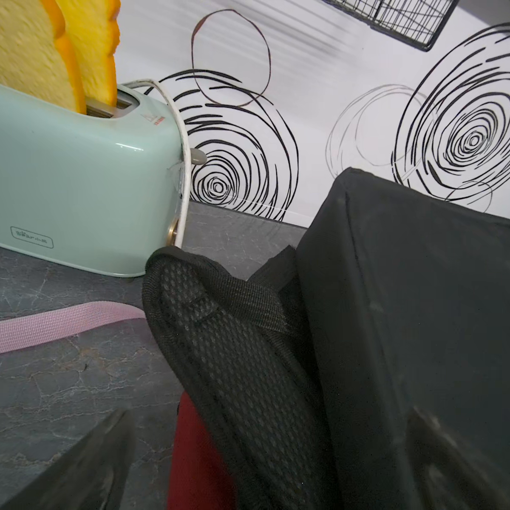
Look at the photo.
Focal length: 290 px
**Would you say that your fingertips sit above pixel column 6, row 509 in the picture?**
Yep

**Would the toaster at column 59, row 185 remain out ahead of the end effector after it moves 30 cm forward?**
Nope

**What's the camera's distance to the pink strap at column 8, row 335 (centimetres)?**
About 24.9 cm

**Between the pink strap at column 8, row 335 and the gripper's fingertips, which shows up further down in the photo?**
The gripper's fingertips

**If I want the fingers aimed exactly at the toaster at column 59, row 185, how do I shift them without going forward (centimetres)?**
18.6 cm to the left, then 2.7 cm up

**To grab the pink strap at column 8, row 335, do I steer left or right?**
Left

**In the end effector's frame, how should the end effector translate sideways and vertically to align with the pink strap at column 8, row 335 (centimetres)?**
22.7 cm to the left, then 8.1 cm down

